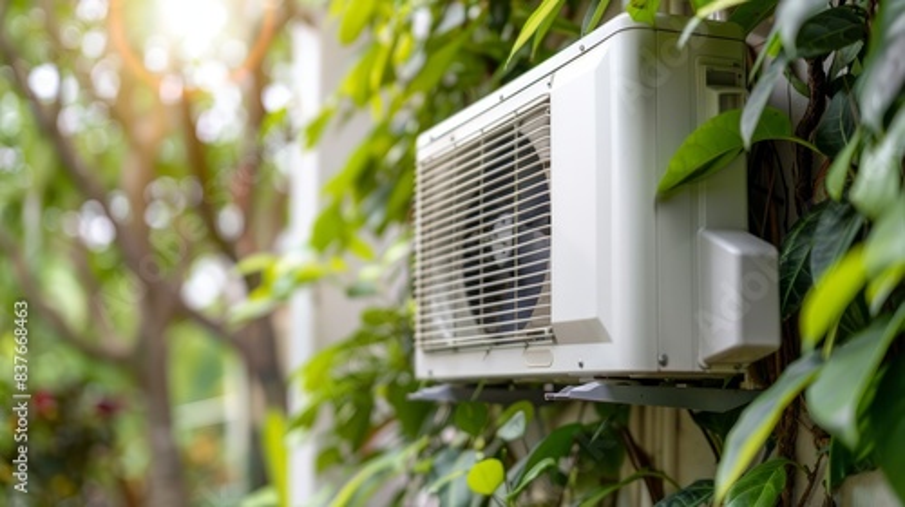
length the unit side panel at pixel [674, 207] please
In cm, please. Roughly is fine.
51 cm
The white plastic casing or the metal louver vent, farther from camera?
the metal louver vent
